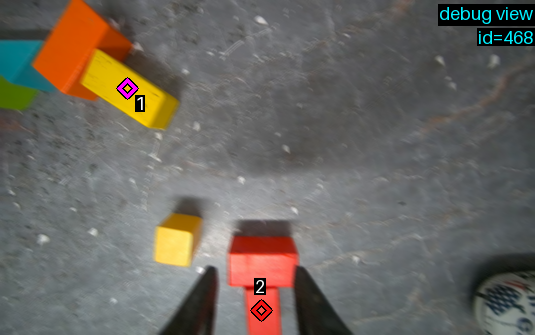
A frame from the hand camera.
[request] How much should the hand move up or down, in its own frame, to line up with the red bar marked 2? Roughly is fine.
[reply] 91mm down
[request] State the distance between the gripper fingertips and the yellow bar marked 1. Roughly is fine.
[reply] 152mm
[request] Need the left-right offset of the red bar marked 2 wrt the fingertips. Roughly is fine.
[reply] 1mm to the right
